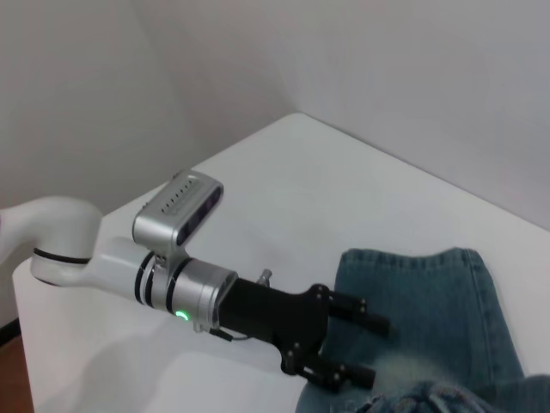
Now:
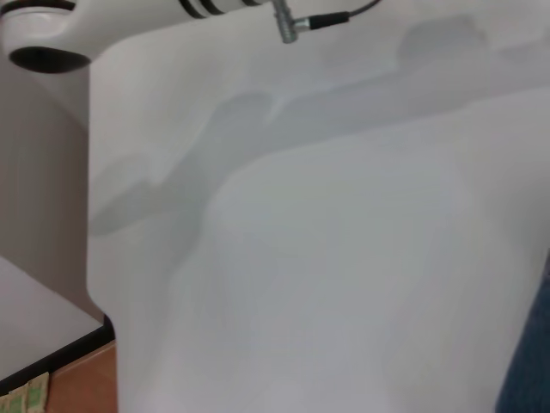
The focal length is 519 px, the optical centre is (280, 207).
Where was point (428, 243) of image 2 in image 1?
[259, 371]
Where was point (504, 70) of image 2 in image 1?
[293, 271]
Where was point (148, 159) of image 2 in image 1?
[74, 345]
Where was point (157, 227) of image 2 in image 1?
[88, 390]
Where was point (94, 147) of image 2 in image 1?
[27, 342]
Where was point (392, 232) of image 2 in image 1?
[240, 368]
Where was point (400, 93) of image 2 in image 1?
hidden
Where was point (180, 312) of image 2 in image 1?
out of view
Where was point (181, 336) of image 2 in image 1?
out of view
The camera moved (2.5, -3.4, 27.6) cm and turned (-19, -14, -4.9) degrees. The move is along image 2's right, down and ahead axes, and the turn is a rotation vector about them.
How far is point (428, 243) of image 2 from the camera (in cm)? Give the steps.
In image 1: (259, 371)
Lens distortion: small
Corrected for the turn = (259, 371) rotated by (19, 14, 4.9) degrees = (380, 197)
Shift in x = 380 - 428 = -48 px
Pixels from centre = 380 - 280 = 100 px
Depth = (focal length * move right - pixels from centre * move ahead) / shift = (519 * 2.5 - 100 * 27.6) / (-48) = (1297.5 - 2760) / (-48) = -1462.5 / (-48) = 30.5 cm
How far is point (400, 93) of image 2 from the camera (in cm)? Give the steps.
In image 1: hidden, so can't triangulate
Depth ≈ 39.8 cm
